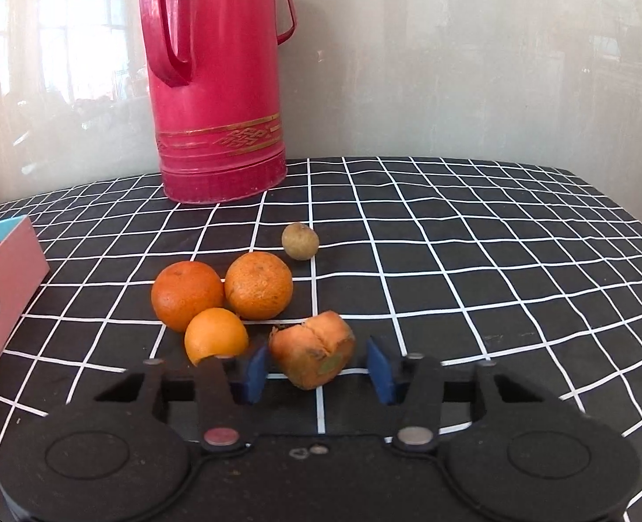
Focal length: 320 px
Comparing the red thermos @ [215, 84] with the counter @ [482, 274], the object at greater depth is the red thermos.
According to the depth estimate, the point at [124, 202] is 13.3 inches from the camera.
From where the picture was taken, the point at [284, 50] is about 14.4 inches away.
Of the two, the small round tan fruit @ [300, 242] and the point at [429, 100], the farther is the point at [429, 100].
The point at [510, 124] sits 16.9 inches from the camera.
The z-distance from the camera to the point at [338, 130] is 17.0 inches.
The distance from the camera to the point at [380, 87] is 15.8 inches.
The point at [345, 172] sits 15.1 inches from the camera.
